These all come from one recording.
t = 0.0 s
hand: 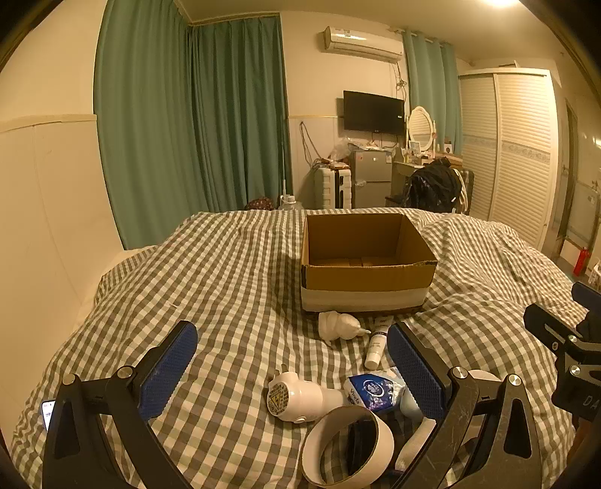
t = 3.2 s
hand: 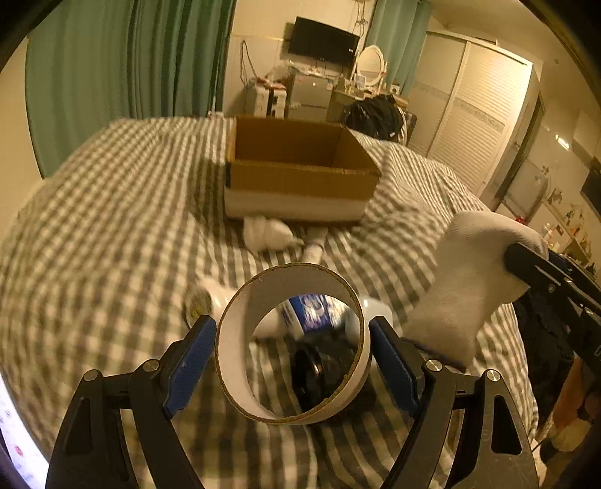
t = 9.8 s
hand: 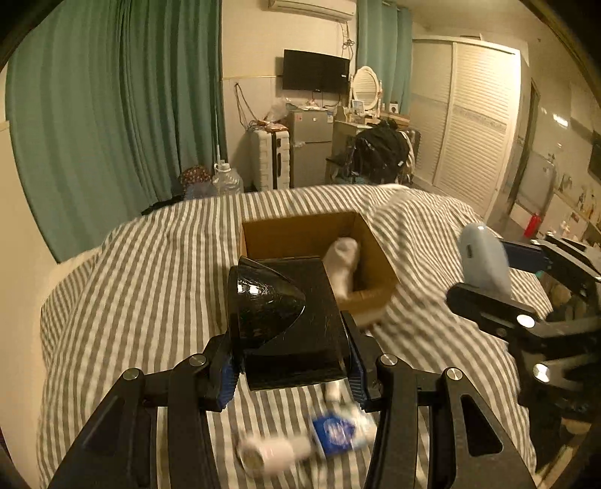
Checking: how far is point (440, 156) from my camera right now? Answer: Estimated at 6.9 feet.
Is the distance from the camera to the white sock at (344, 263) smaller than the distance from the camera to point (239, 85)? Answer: Yes
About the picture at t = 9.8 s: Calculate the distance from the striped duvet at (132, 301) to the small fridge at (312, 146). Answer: About 6.5 feet apart.
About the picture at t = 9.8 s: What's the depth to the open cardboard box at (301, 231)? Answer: 1.4 feet from the camera.
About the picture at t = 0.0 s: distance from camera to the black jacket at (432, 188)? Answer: Close to 4.2 feet.
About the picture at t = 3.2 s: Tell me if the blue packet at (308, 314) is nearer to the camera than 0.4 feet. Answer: No
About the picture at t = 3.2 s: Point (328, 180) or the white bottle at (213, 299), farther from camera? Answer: Point (328, 180) is the farther one.
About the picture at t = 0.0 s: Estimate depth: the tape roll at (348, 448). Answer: Somewhere near 0.5 feet.
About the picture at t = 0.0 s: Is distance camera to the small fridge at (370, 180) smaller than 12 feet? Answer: Yes
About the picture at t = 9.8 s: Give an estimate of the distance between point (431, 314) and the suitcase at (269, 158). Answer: Approximately 5.9 feet.
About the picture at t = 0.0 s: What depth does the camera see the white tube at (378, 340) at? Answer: Around 1.0 feet.
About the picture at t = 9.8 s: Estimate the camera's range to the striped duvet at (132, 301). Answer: Approximately 0.9 feet.
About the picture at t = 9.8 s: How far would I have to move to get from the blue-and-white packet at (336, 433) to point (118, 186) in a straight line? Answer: Straight line: 5.9 feet.
